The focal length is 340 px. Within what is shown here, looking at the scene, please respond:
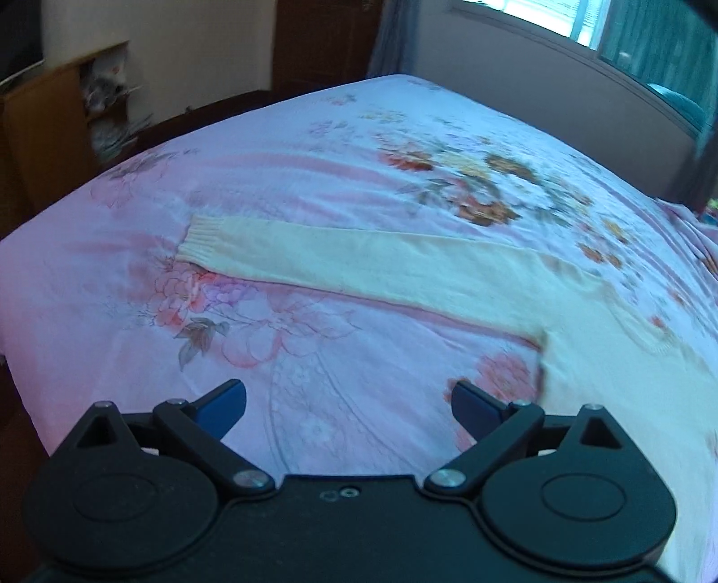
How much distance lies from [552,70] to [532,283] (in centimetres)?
169.0

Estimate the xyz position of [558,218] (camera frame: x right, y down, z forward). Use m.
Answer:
(0.357, -0.147, 0.481)

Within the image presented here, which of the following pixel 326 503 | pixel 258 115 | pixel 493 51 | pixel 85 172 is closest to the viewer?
pixel 326 503

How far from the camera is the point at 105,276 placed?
28.7cm

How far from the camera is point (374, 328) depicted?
0.954ft

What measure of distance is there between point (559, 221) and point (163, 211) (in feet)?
1.98

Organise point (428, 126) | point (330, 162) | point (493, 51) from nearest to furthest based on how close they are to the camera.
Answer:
point (330, 162) < point (428, 126) < point (493, 51)

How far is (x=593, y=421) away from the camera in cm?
7.9

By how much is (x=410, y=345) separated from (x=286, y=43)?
8.249 feet

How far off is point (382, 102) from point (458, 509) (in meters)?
0.89

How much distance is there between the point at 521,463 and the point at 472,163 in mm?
615

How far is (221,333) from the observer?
26.8cm

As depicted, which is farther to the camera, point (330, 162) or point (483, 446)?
point (330, 162)

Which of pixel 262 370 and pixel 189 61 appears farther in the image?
pixel 189 61

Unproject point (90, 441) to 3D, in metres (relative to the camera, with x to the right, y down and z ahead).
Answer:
(-0.075, 0.039, 0.068)

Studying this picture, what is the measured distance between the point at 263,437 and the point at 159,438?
14.3cm

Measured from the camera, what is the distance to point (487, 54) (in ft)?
4.34

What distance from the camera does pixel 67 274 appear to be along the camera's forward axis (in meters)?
0.28

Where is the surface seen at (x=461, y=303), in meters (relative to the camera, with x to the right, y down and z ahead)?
(0.113, 0.000, 0.325)

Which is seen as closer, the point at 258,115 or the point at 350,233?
the point at 350,233

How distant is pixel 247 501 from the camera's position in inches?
2.12

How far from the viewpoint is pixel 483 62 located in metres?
1.36

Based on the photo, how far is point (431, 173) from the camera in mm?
501
